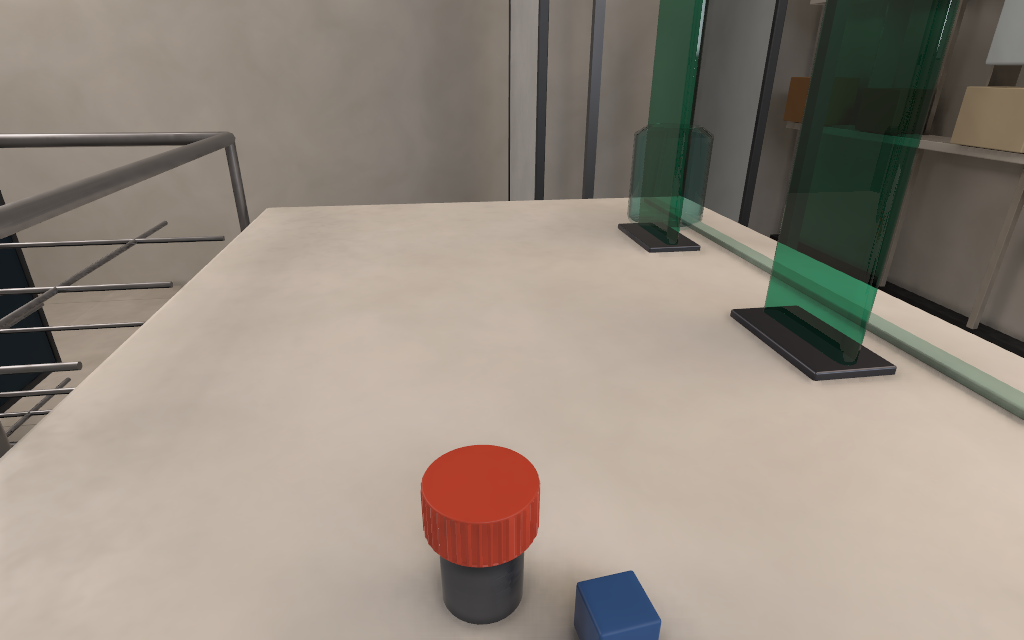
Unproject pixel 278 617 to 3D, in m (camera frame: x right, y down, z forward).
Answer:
(-0.141, 0.180, 0.341)

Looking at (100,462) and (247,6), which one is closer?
(100,462)

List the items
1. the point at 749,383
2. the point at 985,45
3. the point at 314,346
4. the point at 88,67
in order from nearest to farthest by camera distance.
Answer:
the point at 749,383
the point at 314,346
the point at 985,45
the point at 88,67

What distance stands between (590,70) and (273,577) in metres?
2.904

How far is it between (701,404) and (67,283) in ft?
3.560

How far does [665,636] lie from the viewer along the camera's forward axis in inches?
13.04

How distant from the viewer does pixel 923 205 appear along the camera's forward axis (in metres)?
2.593

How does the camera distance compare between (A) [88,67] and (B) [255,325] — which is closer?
(B) [255,325]

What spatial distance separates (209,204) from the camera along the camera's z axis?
3070 millimetres

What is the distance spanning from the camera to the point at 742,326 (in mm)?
735

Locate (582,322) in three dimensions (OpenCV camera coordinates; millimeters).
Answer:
(93, 3, 744)

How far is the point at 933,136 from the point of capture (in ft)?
7.919

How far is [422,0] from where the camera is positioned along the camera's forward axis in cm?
284.1

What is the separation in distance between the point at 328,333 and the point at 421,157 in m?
2.619

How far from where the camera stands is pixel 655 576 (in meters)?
0.371

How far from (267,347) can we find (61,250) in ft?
10.576

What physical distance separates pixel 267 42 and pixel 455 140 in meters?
1.035

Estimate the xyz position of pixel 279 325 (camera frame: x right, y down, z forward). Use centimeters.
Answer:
(-30.1, 0.7, 73.0)

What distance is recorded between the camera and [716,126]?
251.0 cm

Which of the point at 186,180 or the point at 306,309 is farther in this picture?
the point at 186,180

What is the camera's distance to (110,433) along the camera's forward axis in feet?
1.680

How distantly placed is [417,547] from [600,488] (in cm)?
14.9

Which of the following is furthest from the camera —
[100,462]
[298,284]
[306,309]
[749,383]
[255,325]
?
[298,284]
